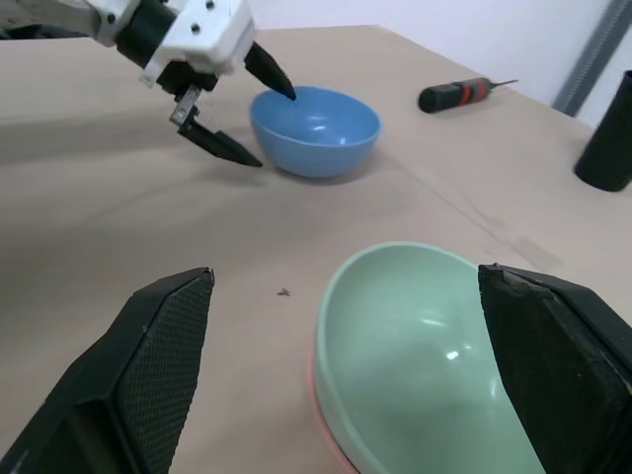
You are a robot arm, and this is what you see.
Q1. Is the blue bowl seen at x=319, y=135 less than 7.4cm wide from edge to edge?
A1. No.

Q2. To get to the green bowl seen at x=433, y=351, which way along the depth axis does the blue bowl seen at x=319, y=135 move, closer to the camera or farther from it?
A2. Closer.

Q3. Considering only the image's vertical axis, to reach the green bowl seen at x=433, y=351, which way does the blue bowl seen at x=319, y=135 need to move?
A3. Down.

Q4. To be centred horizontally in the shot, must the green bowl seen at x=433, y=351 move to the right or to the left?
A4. Left.

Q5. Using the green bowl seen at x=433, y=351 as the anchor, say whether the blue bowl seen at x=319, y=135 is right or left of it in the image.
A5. Left.

